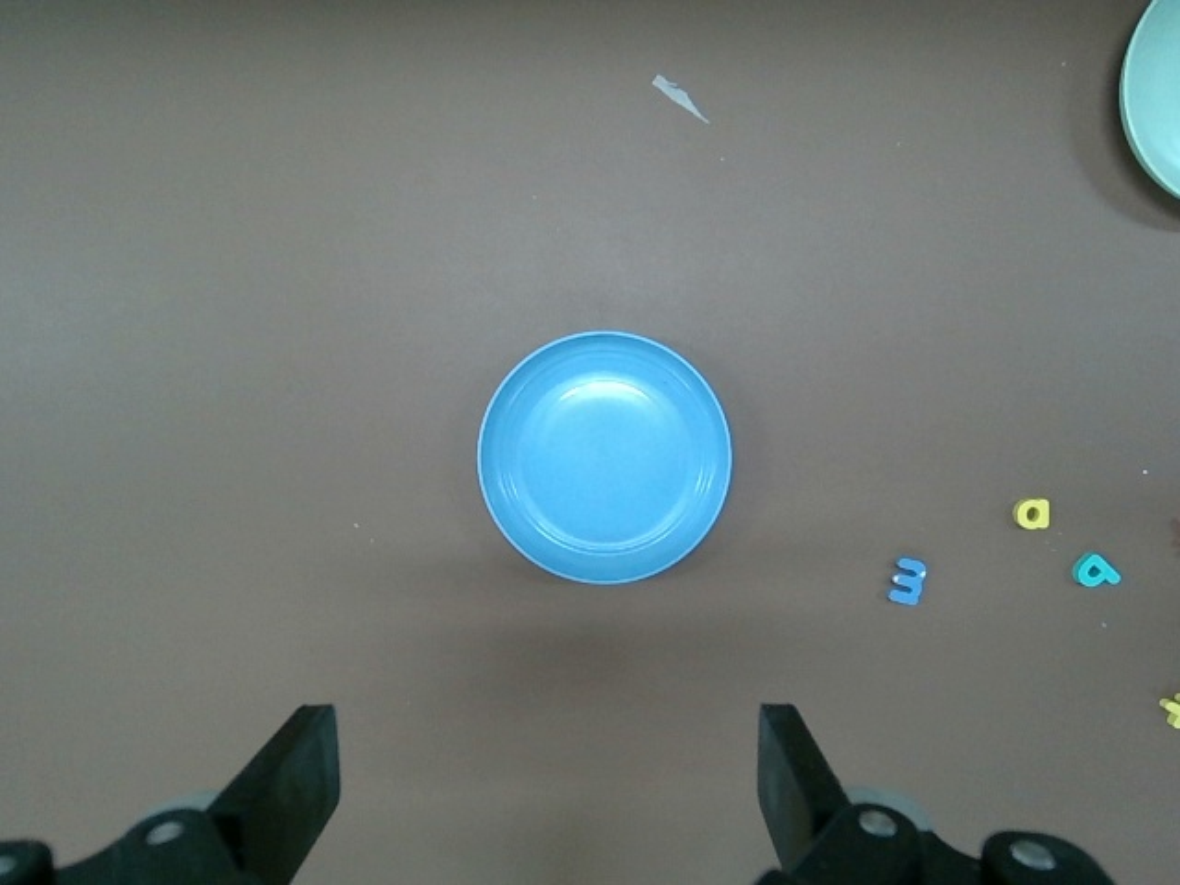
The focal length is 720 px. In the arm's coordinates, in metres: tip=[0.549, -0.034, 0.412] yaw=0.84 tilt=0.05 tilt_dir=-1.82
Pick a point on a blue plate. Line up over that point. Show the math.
Blue plate: at (603, 434)
Where the gripper would land: (605, 471)
Error right in the picture: about 0.000 m
Error up in the picture: about 0.030 m
Picture right, in the arm's axes = (cos(yaw), sin(yaw)) = (cos(0.84), sin(0.84)) = (0.667, 0.745)
Picture up, in the arm's axes = (-sin(yaw), cos(yaw)) = (-0.745, 0.667)
Move = error right * picture right + error up * picture up = 0.000 * (0.667, 0.745) + 0.030 * (-0.745, 0.667) = (-0.022, 0.020) m
Target = tip + move = (0.549, -0.034) + (-0.022, 0.020) = (0.527, -0.014) m
Distance to move = sqrt((-0.022)^2 + 0.020^2) = 0.030 m
Lined up already (within 0.02 m)? 0.030 >= 0.02, so no
